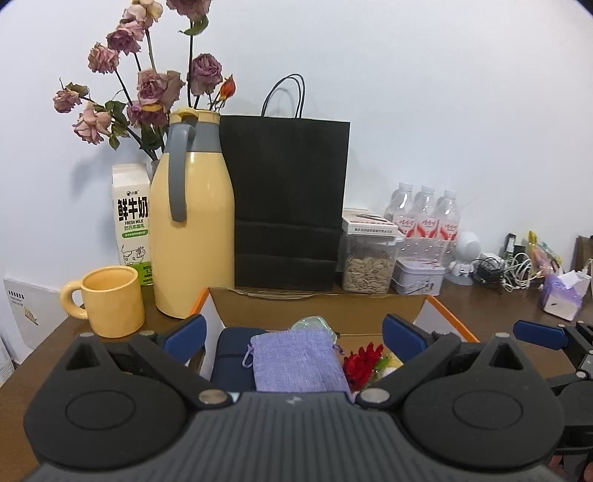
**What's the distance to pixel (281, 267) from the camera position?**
Roughly 53.2 cm from the viewpoint.

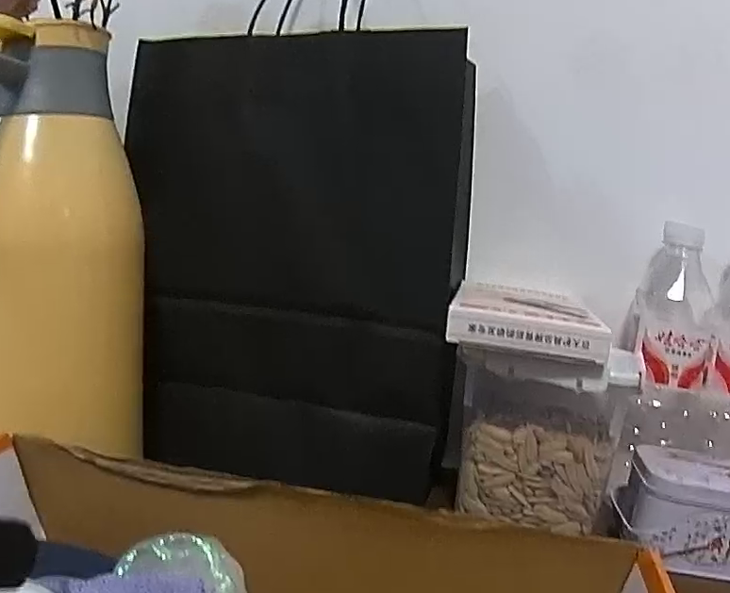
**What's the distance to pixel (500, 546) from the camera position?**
Roughly 28.9 cm from the viewpoint.

